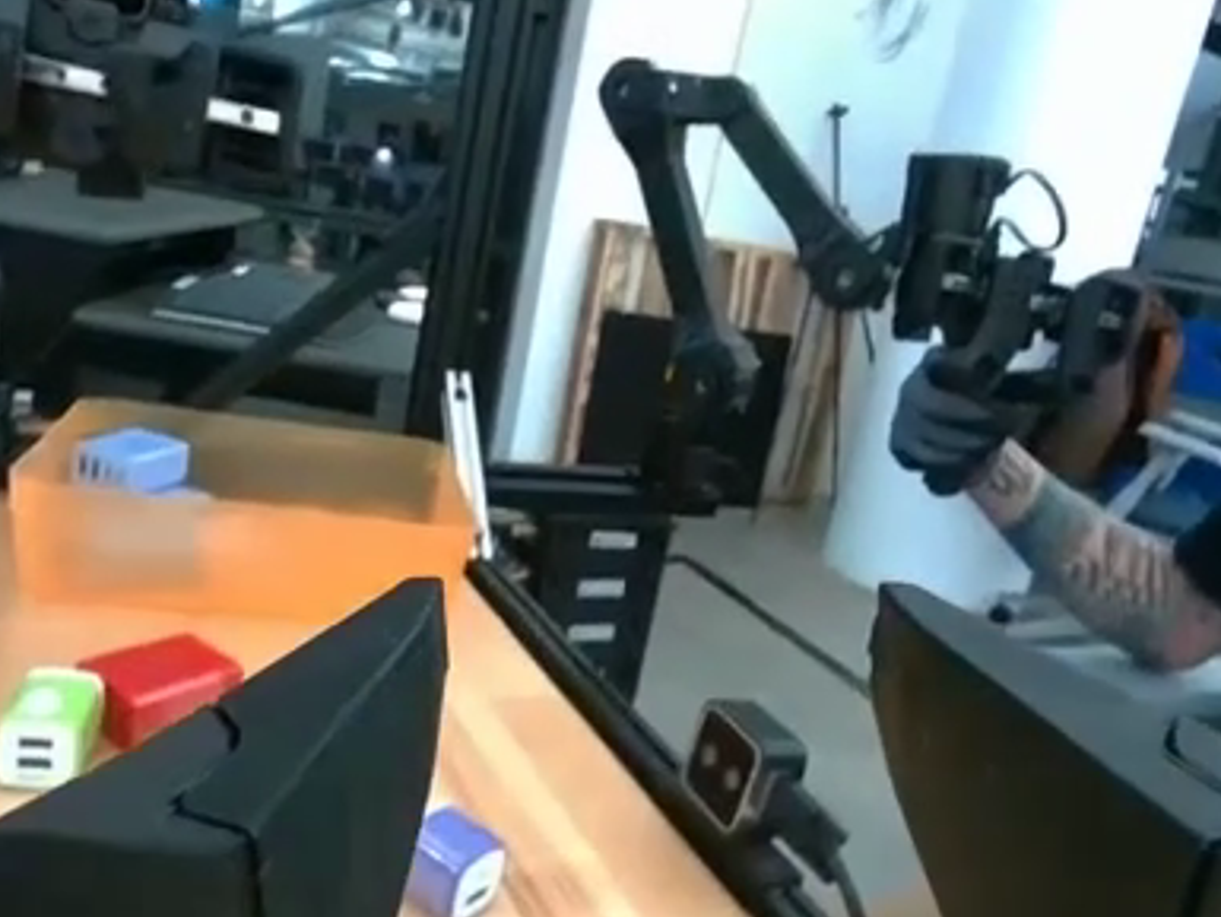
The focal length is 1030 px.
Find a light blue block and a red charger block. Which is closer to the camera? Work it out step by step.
Light blue block: at (128, 461), depth ≈ 63.2 cm
Red charger block: at (172, 674), depth ≈ 45.1 cm
Comparison: 45.1 < 63.2
Answer: red charger block
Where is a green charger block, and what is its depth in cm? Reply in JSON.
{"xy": [45, 737], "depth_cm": 39.4}
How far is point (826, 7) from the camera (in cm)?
332.4
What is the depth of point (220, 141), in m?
0.474
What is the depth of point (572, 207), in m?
3.650
